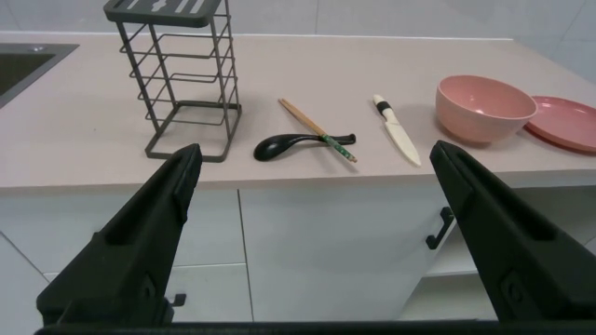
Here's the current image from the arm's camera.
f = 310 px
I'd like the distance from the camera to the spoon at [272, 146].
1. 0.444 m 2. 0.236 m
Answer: 1
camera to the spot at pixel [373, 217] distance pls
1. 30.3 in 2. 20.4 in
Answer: 2
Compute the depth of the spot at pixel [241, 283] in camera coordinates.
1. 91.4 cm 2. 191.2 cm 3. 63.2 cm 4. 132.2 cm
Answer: 3
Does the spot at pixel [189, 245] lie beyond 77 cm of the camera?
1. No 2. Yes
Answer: 1
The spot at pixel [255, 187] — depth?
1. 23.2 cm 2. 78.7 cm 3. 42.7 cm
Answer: 3
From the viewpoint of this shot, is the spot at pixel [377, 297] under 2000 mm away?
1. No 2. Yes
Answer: 2
